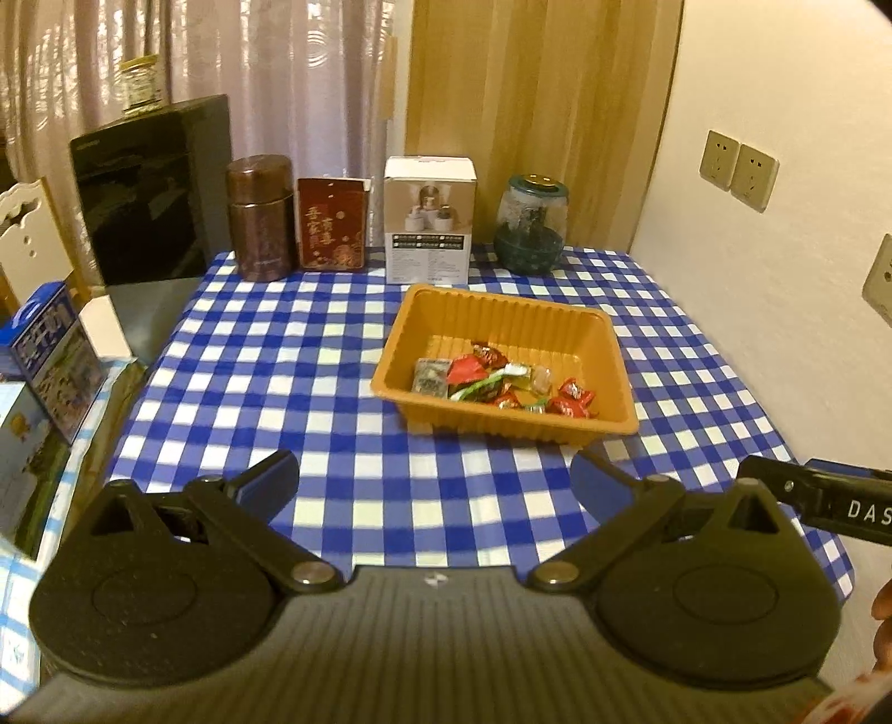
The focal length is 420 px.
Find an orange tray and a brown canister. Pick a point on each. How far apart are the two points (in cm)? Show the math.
Orange tray: at (438, 323), depth ≈ 57.1 cm
Brown canister: at (258, 182), depth ≈ 55.8 cm
Offset across the image ≈ 35.2 cm
Depth offset = 57.1 − 55.8 = 1.3 cm
Distance = √(offset across the image² + depth offset²) = √(35.2² + 1.3²) = 35.2 cm
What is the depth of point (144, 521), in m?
0.063
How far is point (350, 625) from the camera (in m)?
0.048
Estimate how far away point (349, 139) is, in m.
1.378
